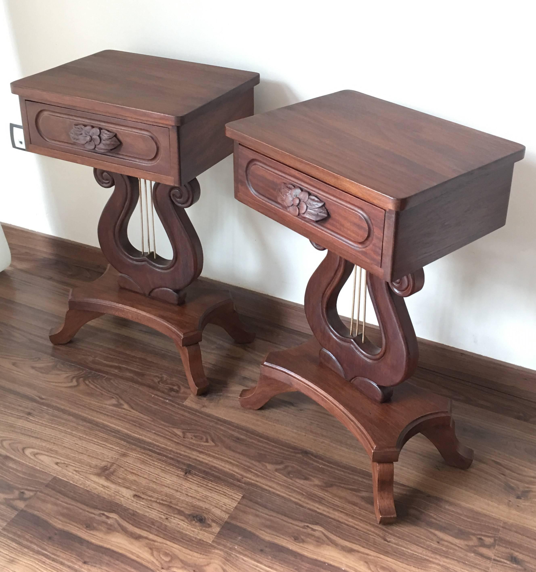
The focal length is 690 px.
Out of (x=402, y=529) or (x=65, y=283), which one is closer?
(x=402, y=529)

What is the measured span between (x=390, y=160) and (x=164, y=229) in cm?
84

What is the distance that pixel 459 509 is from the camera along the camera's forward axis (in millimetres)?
1378

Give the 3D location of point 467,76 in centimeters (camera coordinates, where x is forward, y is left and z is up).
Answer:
(141, -41, 43)

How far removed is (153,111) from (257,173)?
0.81ft

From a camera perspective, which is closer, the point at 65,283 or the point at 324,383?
the point at 324,383

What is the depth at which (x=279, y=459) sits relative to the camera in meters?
1.49

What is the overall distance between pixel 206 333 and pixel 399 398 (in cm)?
65

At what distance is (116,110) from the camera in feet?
4.46

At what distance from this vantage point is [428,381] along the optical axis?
1.71 metres

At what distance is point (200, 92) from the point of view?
144 cm

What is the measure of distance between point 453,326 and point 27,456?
3.37ft

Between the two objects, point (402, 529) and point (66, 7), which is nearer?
point (402, 529)

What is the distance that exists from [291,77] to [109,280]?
70 centimetres

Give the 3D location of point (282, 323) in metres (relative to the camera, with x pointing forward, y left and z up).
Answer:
(1.91, -0.04, -0.10)

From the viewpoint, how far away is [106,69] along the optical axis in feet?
5.12

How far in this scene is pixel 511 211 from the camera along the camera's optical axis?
149 centimetres

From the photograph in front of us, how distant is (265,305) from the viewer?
1.91 meters

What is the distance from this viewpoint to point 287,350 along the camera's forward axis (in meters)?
1.56

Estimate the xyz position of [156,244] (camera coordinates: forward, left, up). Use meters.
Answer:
(2.02, 0.33, 0.12)

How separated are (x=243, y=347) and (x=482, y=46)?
0.94 meters
